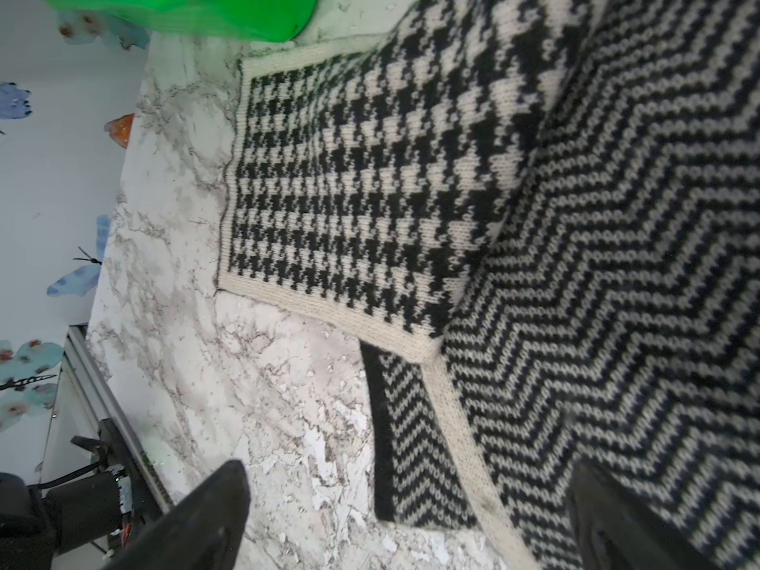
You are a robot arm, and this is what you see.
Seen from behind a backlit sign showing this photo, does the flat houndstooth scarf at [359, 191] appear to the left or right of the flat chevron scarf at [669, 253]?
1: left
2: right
2
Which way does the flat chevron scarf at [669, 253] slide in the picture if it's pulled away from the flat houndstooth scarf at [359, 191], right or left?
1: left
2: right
2
